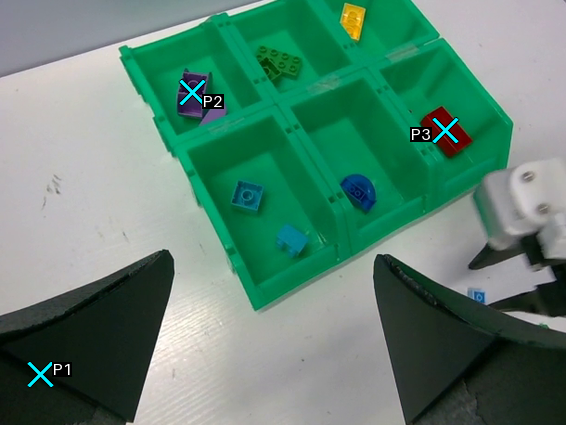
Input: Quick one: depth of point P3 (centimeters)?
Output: about 47.6 centimetres
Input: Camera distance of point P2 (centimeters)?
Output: about 43.9 centimetres
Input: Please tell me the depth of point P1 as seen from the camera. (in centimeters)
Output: about 7.1 centimetres
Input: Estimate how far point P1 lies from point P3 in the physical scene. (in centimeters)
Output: about 50.2 centimetres
